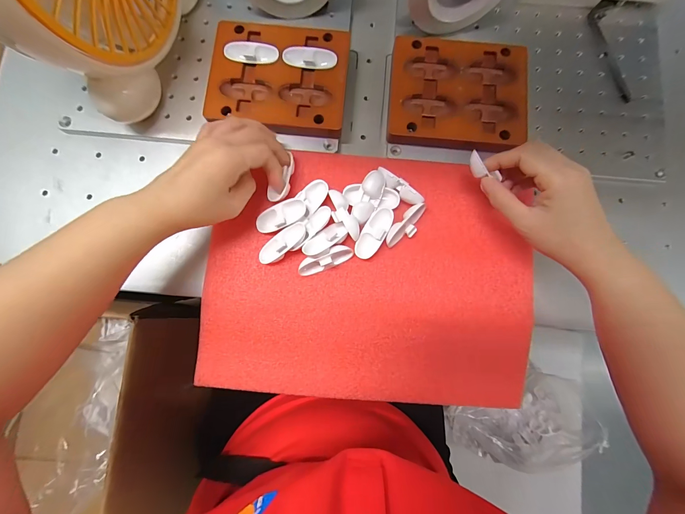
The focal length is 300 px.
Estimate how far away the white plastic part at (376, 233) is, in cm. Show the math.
Edge pixels: (386, 208), (360, 258)
Physical span ≈ 5.9 cm
Apparent span = √((386 − 360)² + (258 − 208)²) = 56 px
Distance from the camera = focal length × physical span / apparent span = 300 × 5.9 / 56 = 31.6 cm
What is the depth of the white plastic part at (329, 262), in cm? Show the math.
Edge pixels: (298, 271), (353, 250)
Physical span ≈ 6.1 cm
Apparent span = √((353 − 298)² + (271 − 250)²) = 59 px
Distance from the camera = focal length × physical span / apparent span = 300 × 6.1 / 59 = 31.0 cm
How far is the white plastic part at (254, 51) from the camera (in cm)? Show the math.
Edge pixels: (223, 50), (279, 54)
Physical span ≈ 6.2 cm
Apparent span = √((279 − 223)² + (54 − 50)²) = 56 px
Distance from the camera = focal length × physical span / apparent span = 300 × 6.2 / 56 = 33.2 cm
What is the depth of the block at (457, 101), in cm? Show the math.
Edge pixels: (389, 93), (527, 93)
Physical span ≈ 15.5 cm
Apparent span = 527 − 389 = 138 px
Distance from the camera = focal length × physical span / apparent span = 300 × 15.5 / 138 = 33.7 cm
